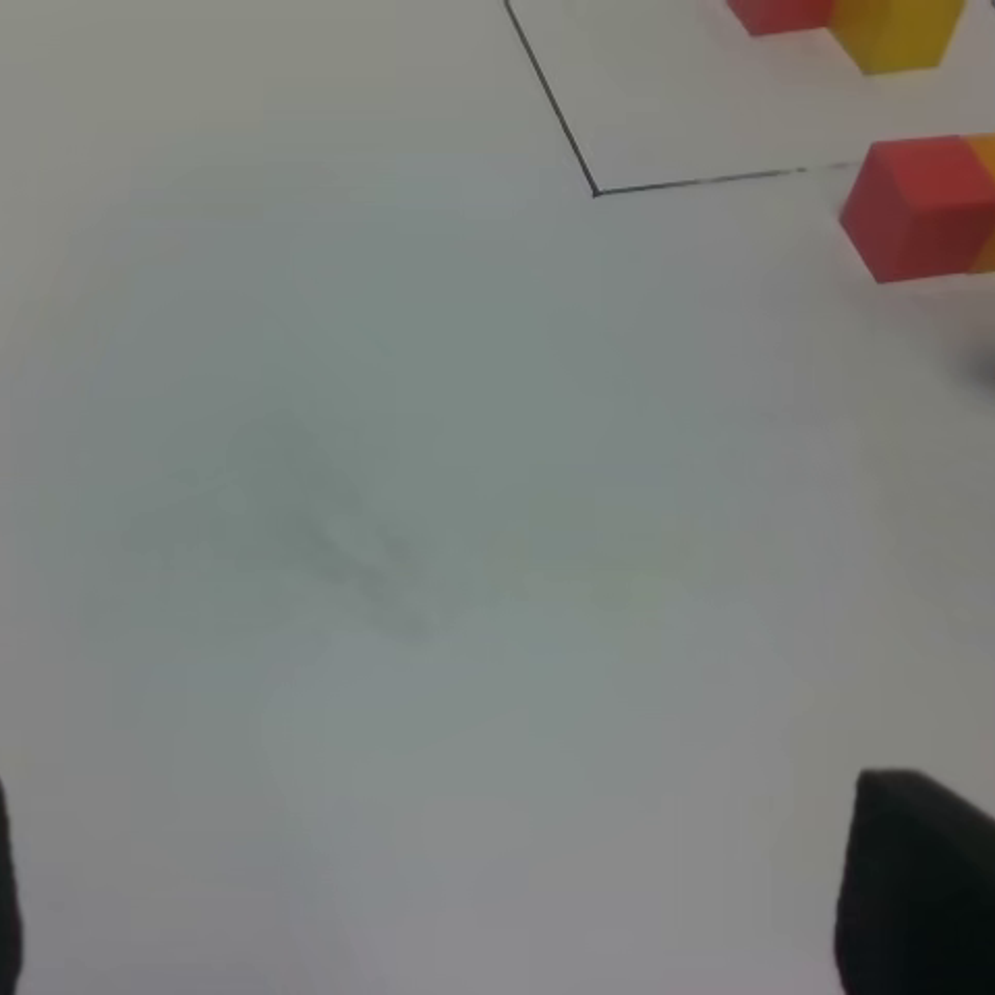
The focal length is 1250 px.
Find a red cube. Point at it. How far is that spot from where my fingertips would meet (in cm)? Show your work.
Where the fingertips would meet: at (442, 811), depth ≈ 12.4 cm
Red cube: at (915, 204), depth ≈ 42.8 cm
Ahead = object depth - fingertip depth = 42.8 - 12.4 = 30.4 cm
Right of the fingertips ≈ 16.8 cm
Down from the fingertips ≈ -13.2 cm
Distance = sqrt(ahead^2 + right^2 + down^2) = sqrt(30.4^2 + 16.8^2 + (-13.2)^2) = 37.2 cm
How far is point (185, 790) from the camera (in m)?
0.324
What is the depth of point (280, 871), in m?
0.313
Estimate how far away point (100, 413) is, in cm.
39.6
